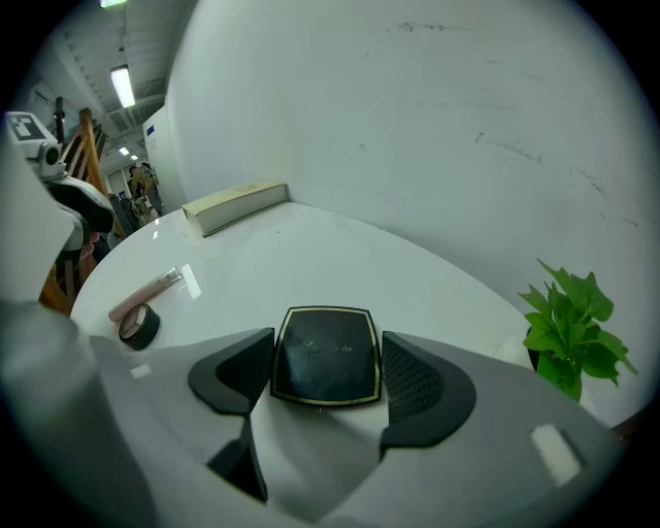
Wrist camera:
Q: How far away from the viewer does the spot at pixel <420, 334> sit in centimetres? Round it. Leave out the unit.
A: 11
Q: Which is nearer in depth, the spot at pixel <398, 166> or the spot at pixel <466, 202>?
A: spot at pixel <466, 202>
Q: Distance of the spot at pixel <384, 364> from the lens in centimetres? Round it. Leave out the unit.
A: 9
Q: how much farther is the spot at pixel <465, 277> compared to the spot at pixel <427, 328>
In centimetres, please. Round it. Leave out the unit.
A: 5
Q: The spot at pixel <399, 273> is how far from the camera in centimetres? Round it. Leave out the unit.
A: 17
